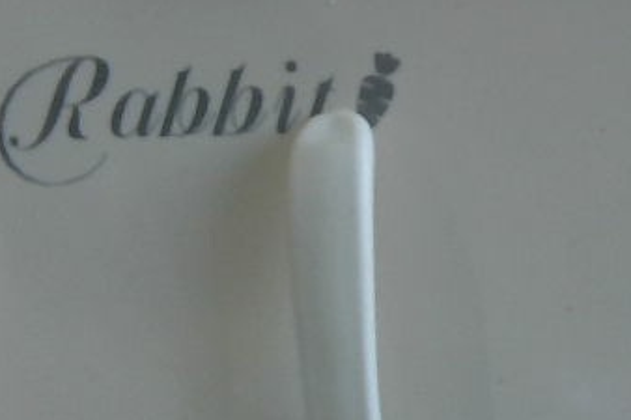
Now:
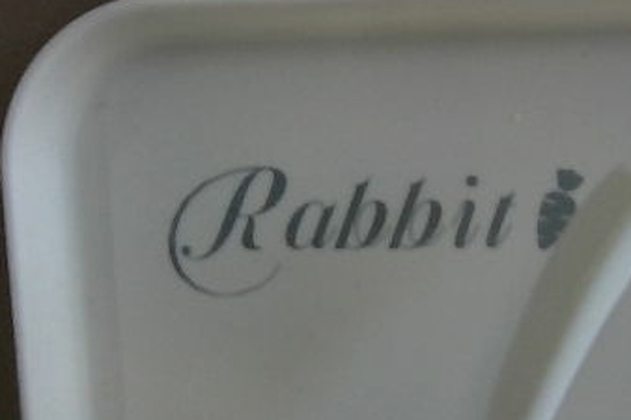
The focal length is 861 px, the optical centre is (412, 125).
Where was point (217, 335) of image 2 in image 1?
[50, 224]
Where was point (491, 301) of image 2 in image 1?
[314, 186]
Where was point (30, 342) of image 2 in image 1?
out of view
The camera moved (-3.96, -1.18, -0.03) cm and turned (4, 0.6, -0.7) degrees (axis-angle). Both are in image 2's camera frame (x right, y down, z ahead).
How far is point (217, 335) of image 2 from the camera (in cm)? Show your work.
In image 1: (50, 224)
Lens distortion: small
Corrected for the turn = (50, 224) rotated by (-4, -0.6, 0.7) degrees = (34, 282)
Parallax in x = 34 - 217 = -183 px
Pixels from centre = 34 - 412 = -378 px
Depth = (focal length * move right - pixels from centre * move ahead) / parallax = (861 * (-3.96) - (-378) * (-0.03)) / (-183) = (-3409.56 - 11.34) / (-183) = -3420.9 / (-183) = 18.7 cm
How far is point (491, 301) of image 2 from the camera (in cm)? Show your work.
In image 1: (314, 186)
Lens distortion: small
Corrected for the turn = (314, 186) rotated by (-4, -0.6, 0.7) degrees = (303, 246)
Parallax in x = 303 - 491 = -188 px
Pixels from centre = 303 - 412 = -109 px
Depth = (focal length * move right - pixels from centre * move ahead) / parallax = (861 * (-3.96) - (-109) * (-0.03)) / (-188) = (-3409.56 - 3.27) / (-188) = -3412.83 / (-188) = 18.2 cm
